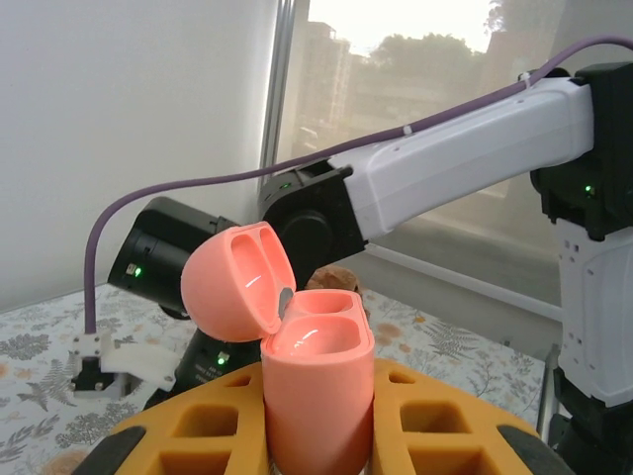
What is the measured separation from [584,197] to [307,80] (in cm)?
78.0

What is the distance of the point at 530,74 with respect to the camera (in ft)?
0.958

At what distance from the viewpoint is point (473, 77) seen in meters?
0.764

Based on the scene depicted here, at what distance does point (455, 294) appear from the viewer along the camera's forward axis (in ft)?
2.862

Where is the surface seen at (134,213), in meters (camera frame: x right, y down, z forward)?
(-0.362, -0.050, 0.787)

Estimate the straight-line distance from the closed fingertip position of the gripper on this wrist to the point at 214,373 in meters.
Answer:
0.202

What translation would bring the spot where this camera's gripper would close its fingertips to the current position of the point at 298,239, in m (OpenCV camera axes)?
(-0.011, -0.033, 0.153)

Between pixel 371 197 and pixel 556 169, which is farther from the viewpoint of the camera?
pixel 556 169

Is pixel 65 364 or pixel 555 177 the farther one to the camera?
pixel 65 364

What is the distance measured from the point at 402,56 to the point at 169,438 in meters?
0.900

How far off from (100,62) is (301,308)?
0.727 metres

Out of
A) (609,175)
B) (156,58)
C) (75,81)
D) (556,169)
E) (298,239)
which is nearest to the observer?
(298,239)

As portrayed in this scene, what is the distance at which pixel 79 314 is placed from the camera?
2.011 ft

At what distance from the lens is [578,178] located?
0.983 feet

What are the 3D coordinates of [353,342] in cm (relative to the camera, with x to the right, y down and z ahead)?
(0.8, 2.0, 7.5)

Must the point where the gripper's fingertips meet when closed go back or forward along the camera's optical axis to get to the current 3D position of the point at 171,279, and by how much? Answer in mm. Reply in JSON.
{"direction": "forward", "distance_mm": 162}

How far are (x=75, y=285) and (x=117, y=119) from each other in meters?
0.319

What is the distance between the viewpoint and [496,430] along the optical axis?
0.063m

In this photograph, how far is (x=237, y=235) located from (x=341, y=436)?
43 mm

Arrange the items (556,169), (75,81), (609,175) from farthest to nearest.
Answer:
1. (75,81)
2. (556,169)
3. (609,175)

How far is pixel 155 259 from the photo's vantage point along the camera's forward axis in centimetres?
25.2

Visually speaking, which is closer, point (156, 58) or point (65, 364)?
point (65, 364)

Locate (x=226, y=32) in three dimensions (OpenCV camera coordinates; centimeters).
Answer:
(-18.4, -43.8, 82.4)

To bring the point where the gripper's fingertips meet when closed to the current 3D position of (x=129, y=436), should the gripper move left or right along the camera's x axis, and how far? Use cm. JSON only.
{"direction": "left", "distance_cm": 3.1}

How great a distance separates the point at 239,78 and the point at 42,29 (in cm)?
40.5

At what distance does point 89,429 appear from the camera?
0.420 metres

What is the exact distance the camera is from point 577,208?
320 mm
